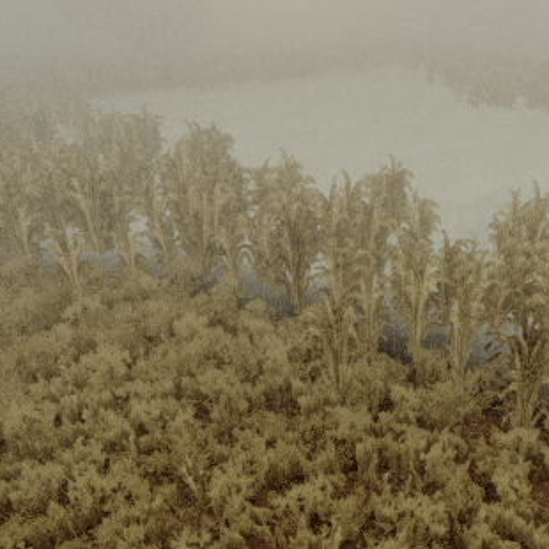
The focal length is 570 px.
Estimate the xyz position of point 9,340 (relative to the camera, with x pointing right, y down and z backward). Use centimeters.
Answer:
(-388, 101, -935)

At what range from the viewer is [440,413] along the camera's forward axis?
6517 mm

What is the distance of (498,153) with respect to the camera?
1998 centimetres

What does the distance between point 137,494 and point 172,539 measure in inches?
23.3

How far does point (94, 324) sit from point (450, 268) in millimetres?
5816

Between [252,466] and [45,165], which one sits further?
[45,165]

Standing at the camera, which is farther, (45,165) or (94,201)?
(45,165)

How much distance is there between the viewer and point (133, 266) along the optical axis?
10.9 meters

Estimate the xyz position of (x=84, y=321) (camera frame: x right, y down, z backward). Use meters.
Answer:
(-2.91, 0.75, -9.61)

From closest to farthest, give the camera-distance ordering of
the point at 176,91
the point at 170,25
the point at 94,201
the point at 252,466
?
the point at 252,466
the point at 94,201
the point at 176,91
the point at 170,25

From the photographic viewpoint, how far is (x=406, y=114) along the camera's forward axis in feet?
90.6

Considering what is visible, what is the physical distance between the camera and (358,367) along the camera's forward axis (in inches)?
282

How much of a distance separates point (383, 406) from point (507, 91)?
23445mm

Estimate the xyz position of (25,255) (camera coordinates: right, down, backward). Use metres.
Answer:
(-4.50, -0.33, -11.53)

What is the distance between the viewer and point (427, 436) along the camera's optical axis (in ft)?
20.9

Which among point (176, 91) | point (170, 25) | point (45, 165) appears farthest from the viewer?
point (170, 25)

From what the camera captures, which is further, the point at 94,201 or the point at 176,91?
the point at 176,91

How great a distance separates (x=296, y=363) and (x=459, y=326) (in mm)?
2252

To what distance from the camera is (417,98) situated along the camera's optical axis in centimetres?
3195

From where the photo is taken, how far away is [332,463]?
6217 mm

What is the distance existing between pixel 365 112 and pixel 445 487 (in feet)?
83.4
